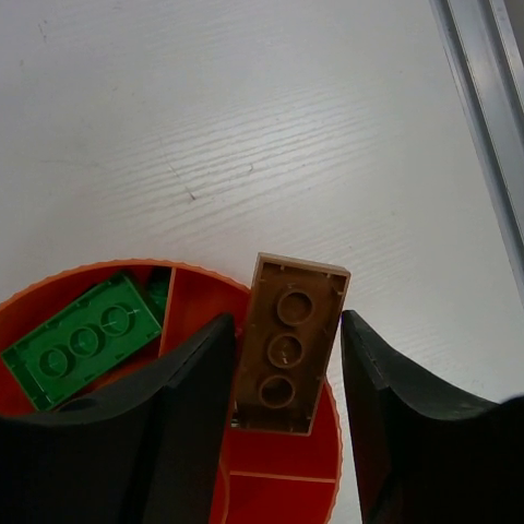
Is a leftward move in the image the correct choice for getting from the lime green lego near (115, 319) to the brown lego near (296, 302)? -> no
If the brown lego near (296, 302) were mistakenly moved to exactly where the lime green lego near (115, 319) is, would it shift to the left or right? -> left
